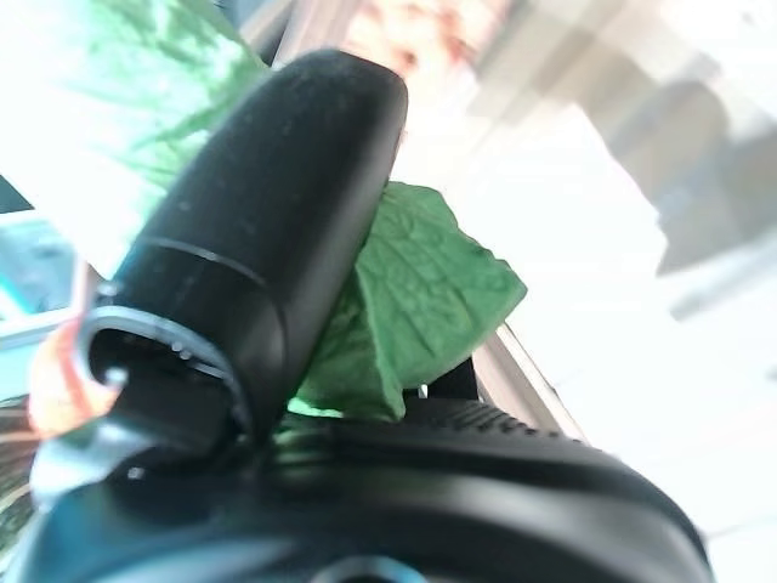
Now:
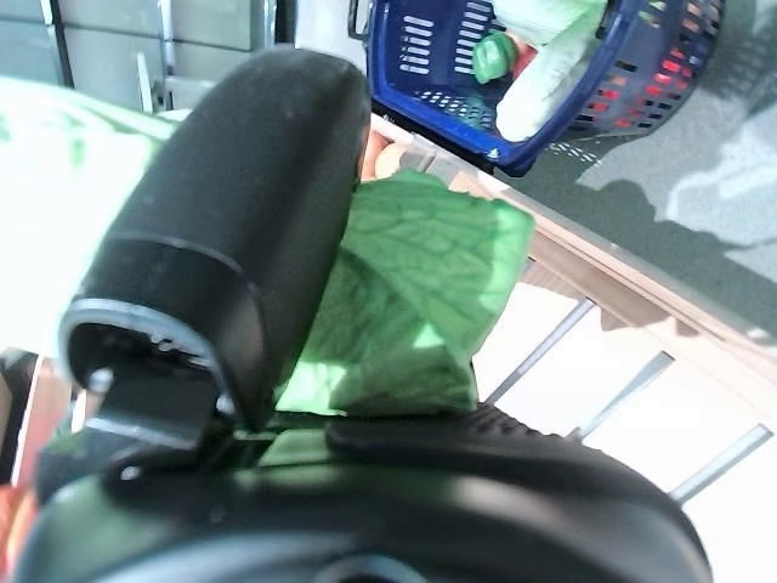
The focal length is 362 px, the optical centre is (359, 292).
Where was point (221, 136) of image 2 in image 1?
moved
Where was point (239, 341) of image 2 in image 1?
moved
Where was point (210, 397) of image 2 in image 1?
on the gripper
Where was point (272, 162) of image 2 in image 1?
moved
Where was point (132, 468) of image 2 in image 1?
on the gripper
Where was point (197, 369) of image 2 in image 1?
on the gripper
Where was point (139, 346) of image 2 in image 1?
on the gripper
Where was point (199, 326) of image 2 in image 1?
on the gripper
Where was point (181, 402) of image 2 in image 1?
on the gripper
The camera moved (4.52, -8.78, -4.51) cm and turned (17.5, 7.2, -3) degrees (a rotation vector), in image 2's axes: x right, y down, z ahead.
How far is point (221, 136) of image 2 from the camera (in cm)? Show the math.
In image 1: it moved, so can't triangulate
Depth ≈ 6.6 cm
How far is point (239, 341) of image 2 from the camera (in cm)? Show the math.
In image 1: it moved, so can't triangulate
Depth ≈ 5.5 cm
